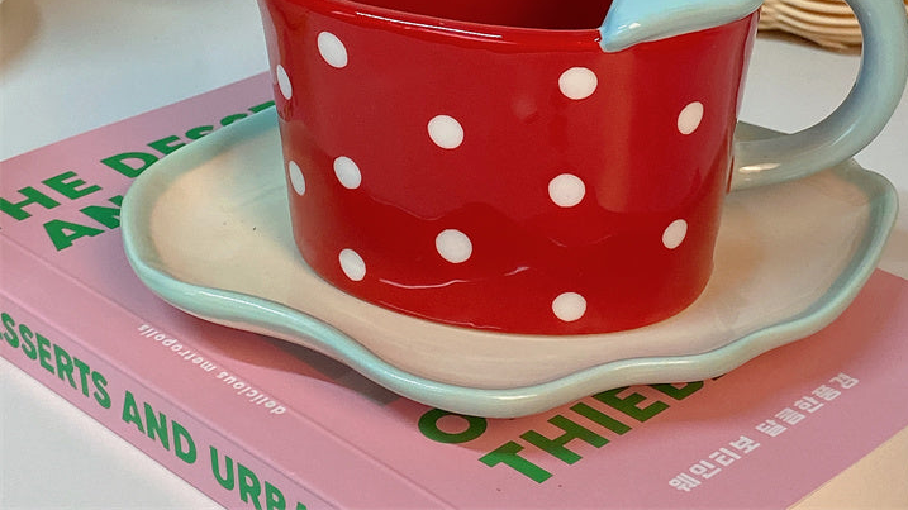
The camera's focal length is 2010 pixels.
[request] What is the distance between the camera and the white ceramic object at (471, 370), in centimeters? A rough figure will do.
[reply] Approximately 39 cm.
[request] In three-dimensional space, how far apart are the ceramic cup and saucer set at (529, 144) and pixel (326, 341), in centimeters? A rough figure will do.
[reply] Approximately 6 cm.
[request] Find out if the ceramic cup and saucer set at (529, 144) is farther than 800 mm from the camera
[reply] No.
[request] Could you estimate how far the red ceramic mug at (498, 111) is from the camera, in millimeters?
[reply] Approximately 384 mm.
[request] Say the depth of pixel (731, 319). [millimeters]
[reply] Approximately 411 mm.
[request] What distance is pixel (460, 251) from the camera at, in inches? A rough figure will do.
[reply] Approximately 16 in.
